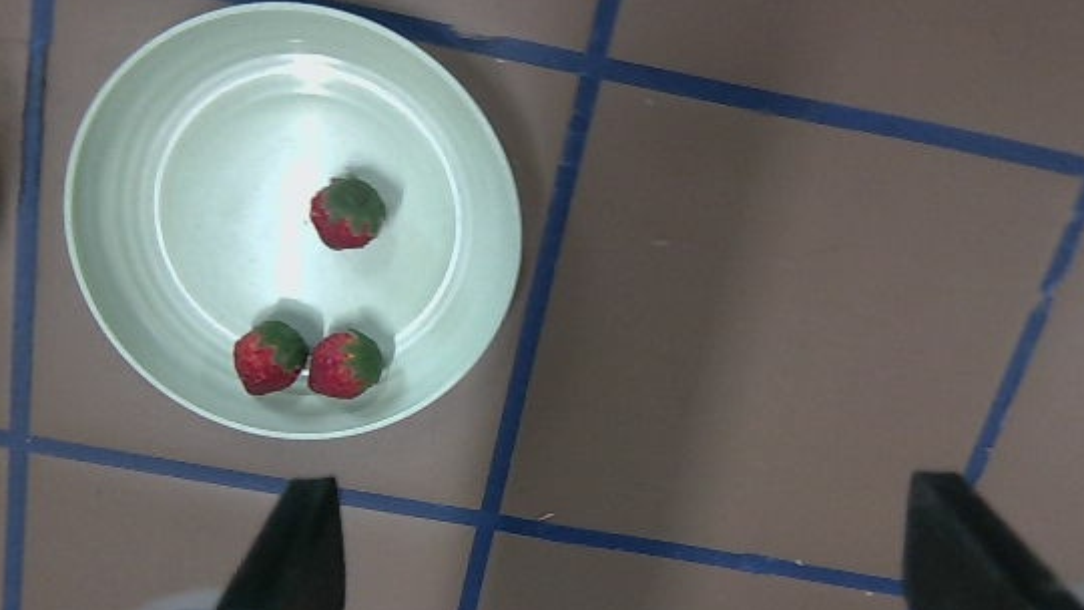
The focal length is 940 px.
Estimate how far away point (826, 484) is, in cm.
48.1
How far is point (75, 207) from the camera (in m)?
0.407
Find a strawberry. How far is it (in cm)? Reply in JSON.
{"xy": [272, 350], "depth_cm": 42.7}
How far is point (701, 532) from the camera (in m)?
0.489
